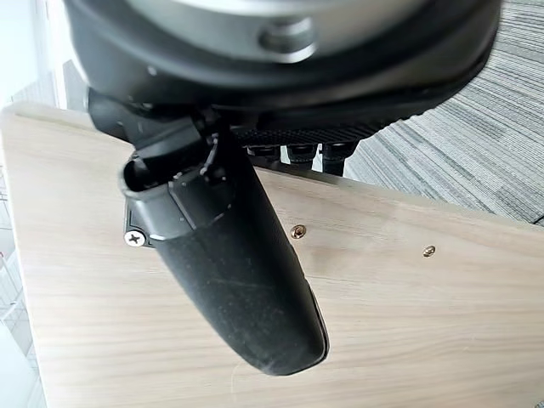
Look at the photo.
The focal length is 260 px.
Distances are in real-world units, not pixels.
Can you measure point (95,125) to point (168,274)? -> approximately 6.6 centimeters
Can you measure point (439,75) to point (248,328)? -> approximately 7.6 centimeters
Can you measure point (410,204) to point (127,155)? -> approximately 12.6 centimeters
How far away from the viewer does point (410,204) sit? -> approximately 12.9 centimeters
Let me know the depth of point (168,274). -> approximately 11.0 centimeters
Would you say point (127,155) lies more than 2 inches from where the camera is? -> yes
